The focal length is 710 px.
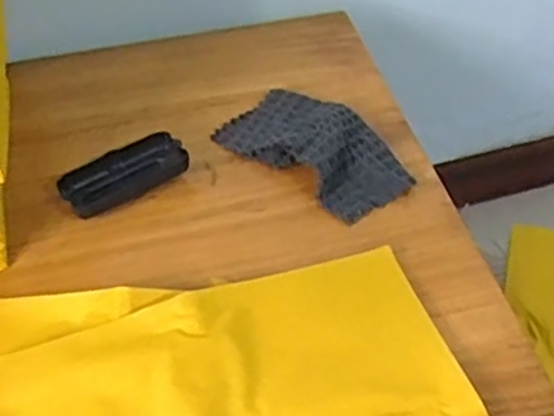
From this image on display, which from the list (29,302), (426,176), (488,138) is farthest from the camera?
(488,138)

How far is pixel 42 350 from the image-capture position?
20.05 inches

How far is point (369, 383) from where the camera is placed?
0.48 m

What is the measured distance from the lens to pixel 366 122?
0.68m

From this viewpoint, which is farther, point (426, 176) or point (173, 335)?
point (426, 176)

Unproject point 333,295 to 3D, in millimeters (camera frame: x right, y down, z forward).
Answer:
(42, 66, 532)

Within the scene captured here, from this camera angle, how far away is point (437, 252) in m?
0.57

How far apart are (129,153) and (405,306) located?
0.941ft

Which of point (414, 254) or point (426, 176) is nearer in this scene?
point (414, 254)

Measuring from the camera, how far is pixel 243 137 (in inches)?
26.54

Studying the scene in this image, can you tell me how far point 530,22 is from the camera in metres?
1.09

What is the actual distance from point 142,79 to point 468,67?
0.61 m

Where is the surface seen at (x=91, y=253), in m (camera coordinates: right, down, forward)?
(-0.153, 0.038, 0.596)

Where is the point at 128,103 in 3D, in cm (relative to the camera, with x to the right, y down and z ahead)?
(-15.0, -10.6, 73.0)

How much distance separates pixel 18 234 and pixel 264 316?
239 mm

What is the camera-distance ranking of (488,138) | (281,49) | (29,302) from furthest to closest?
(488,138)
(281,49)
(29,302)

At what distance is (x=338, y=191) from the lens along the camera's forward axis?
24.32 inches

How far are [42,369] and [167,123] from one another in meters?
0.29

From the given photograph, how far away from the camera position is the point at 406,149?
2.172ft

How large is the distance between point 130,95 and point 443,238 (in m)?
0.36

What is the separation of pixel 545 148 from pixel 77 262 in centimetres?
89.6

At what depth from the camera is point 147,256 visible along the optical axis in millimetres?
593

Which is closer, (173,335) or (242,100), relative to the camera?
(173,335)
